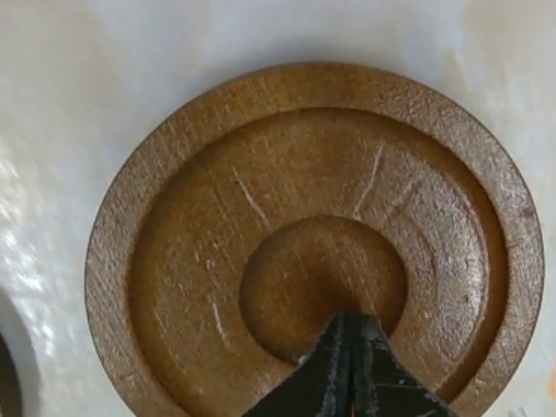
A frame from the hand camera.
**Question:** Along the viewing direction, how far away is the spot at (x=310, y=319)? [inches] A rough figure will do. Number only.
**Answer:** 6

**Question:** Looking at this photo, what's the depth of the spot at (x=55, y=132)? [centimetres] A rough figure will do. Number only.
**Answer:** 14

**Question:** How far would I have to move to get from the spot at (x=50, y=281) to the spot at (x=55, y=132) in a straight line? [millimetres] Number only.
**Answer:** 36

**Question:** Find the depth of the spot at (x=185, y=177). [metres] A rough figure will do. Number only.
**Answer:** 0.13

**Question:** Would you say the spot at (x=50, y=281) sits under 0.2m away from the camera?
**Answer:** yes

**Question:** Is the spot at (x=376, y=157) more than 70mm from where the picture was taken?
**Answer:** yes

